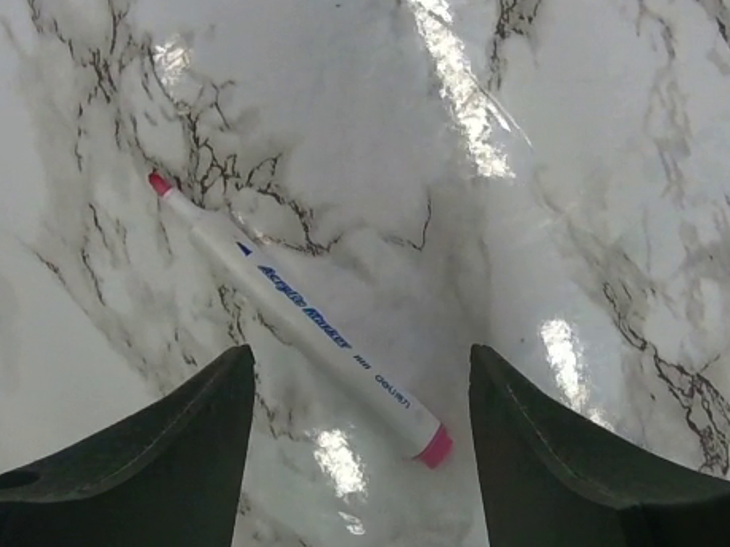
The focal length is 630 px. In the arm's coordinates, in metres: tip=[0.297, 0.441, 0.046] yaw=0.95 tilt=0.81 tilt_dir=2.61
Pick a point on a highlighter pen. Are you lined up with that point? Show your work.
Highlighter pen: at (288, 310)
Spot straight below the gripper: (373, 341)
Gap right in the image ≈ -0.024 m
Gap up in the image ≈ 0.009 m
Image right, in the arm's axes = (cos(yaw), sin(yaw)) = (cos(0.95), sin(0.95)) = (0.582, 0.813)
Image up, in the arm's axes = (-sin(yaw), cos(yaw)) = (-0.813, 0.582)
Move = gap right * image right + gap up * image up = -0.024 * (0.582, 0.813) + 0.009 * (-0.813, 0.582) = (-0.021, -0.014) m
New position = tip + move = (0.297, 0.441) + (-0.021, -0.014) = (0.276, 0.427) m
Length of the move = sqrt((-0.021)^2 + (-0.014)^2) = 0.025 m
Lined up (within 0.02 m)? 0.025 >= 0.02, so no
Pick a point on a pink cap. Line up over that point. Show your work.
Pink cap: at (439, 446)
Spot straight below the gripper: (373, 341)
Gap right in the image ≈ 0.018 m
Gap up in the image ≈ -0.029 m
Image right, in the arm's axes = (cos(yaw), sin(yaw)) = (cos(0.95), sin(0.95)) = (0.582, 0.813)
Image up, in the arm's axes = (-sin(yaw), cos(yaw)) = (-0.813, 0.582)
Move = gap right * image right + gap up * image up = 0.018 * (0.582, 0.813) + (-0.029) * (-0.813, 0.582) = (0.034, -0.002) m
New position = tip + move = (0.297, 0.441) + (0.034, -0.002) = (0.331, 0.439) m
Length of the move = sqrt(0.034^2 + (-0.002)^2) = 0.034 m
Lined up to begin with (within 0.02 m)? 0.034 >= 0.02, so no
